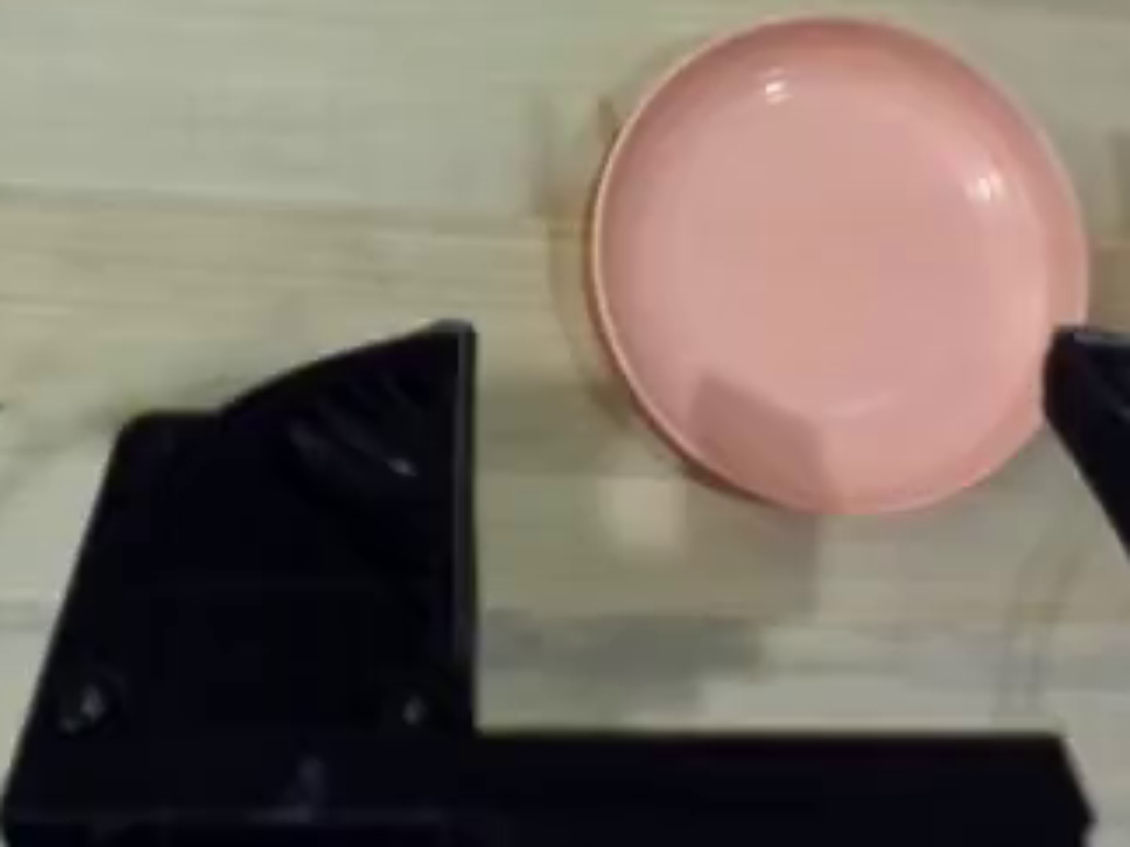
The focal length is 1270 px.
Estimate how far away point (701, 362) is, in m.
0.449
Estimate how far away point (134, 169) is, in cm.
43.9
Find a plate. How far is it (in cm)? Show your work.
Position in the image: (830, 229)
Endpoints: (743, 489), (923, 41)
Size in pixels = √((923 − 743)² + (489 − 41)²) = 483 px
Real size ≈ 17.5 cm
Distance from the camera = focal length × real size ÷ size in pixels = 1270 × 17.5 ÷ 483 = 46.0 cm
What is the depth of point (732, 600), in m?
0.439
